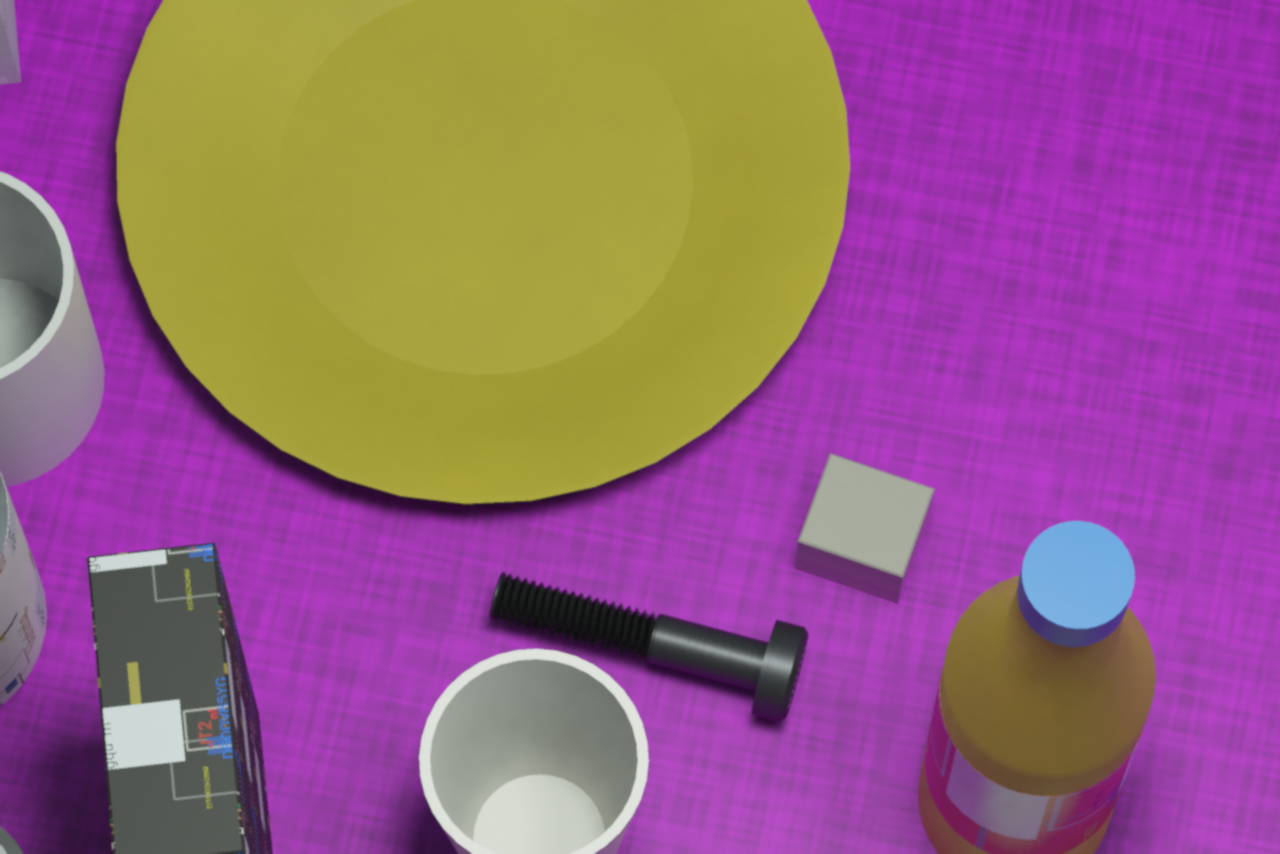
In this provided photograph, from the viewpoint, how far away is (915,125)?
1615 mm

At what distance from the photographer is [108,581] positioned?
1.379 meters

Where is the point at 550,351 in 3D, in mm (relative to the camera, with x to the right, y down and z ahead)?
(-28, -24, 1585)

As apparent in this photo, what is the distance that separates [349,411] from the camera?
156.8 centimetres

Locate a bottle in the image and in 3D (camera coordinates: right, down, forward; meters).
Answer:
(1039, 703), at (0.110, 0.076, 1.377)

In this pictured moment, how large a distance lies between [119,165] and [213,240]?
0.125 ft

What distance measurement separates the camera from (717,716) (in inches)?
61.04

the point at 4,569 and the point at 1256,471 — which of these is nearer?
the point at 4,569

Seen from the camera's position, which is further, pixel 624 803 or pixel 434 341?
pixel 434 341

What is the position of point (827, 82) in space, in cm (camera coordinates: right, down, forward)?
(6.0, -11.0, 159.4)

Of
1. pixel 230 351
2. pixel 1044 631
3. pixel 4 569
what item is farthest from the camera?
pixel 230 351

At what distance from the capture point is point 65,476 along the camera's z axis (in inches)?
62.03

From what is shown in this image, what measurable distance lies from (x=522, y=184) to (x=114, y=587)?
0.912ft

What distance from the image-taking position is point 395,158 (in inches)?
63.26

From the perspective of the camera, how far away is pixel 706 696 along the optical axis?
5.093 ft

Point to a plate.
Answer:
(482, 224)

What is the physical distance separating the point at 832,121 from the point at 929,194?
0.140 ft

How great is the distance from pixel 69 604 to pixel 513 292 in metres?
0.173

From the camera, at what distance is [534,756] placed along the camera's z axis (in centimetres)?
152.6
